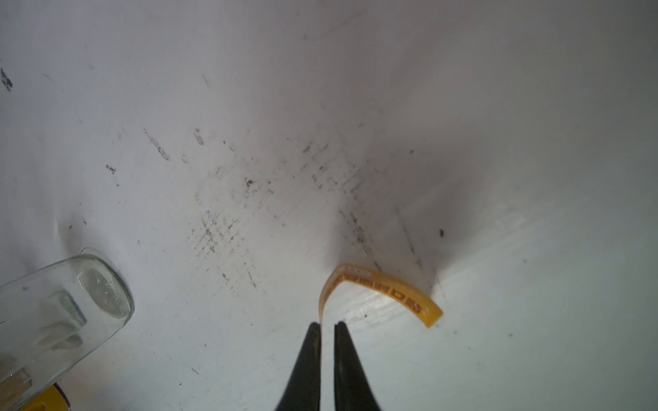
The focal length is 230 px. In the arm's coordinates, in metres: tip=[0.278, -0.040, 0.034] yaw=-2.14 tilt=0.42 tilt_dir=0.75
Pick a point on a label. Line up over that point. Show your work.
Label: pixel (386, 288)
Going straight down, the gripper lands at: (347, 294)
Error right in the image ≈ 0.019 m
Error up in the image ≈ 0.013 m
Image right, in the arm's axes = (cos(yaw), sin(yaw)) = (cos(-2.14), sin(-2.14)) = (-0.539, -0.842)
Image up, in the arm's axes = (-sin(yaw), cos(yaw)) = (0.842, -0.539)
Move = error right × image right + error up × image up = 0.019 × (-0.539, -0.842) + 0.013 × (0.842, -0.539) = (0.001, -0.023) m
New position = tip + move = (0.278, -0.040) + (0.001, -0.023) = (0.279, -0.063) m
Length of the move = √(0.001² + (-0.023)²) = 0.023 m
Already lined up (within 0.02 m)? 0.023 ≥ 0.02, so no
